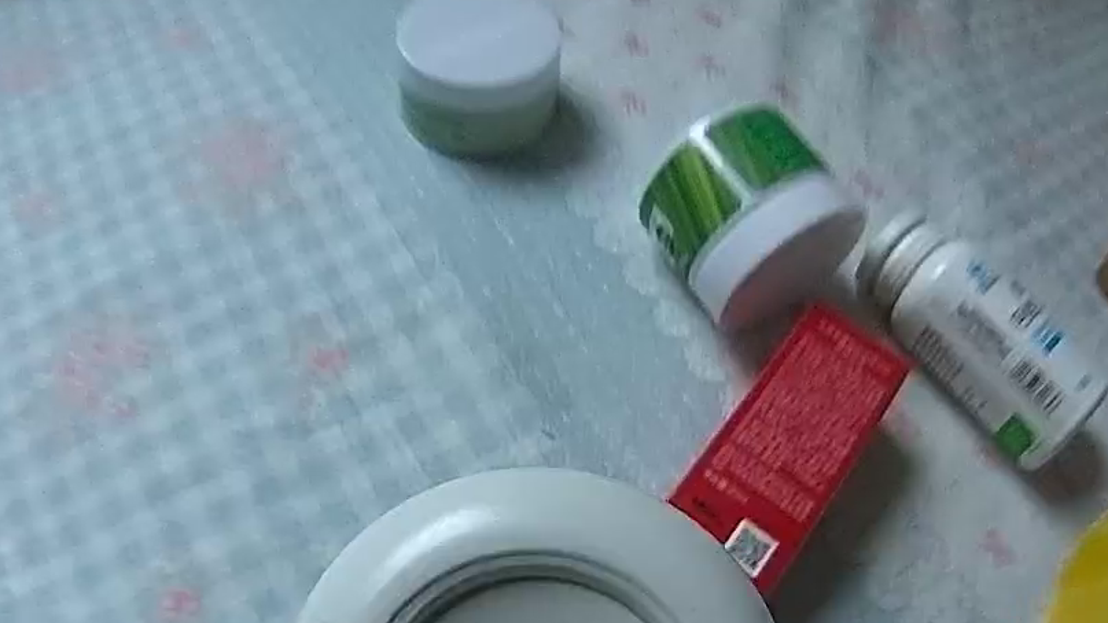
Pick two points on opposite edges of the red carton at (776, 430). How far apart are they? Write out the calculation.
Physical size ~ 4.2 cm
Edge pixels: (737, 402), (845, 481)
Apparent size = sqrt((845 - 737)**2 + (481 - 402)**2) = 134 px
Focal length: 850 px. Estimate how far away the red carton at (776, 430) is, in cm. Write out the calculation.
Depth = focal length * physical size / apparent size = 850 * 4.2 / 134 = 26.6 cm
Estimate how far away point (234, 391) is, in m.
0.289
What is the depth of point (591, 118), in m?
0.353
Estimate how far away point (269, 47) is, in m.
0.365
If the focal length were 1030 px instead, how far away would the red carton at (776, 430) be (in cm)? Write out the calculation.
Depth = focal length * physical size / apparent size = 1030 * 4.2 / 134 = 32.3 cm
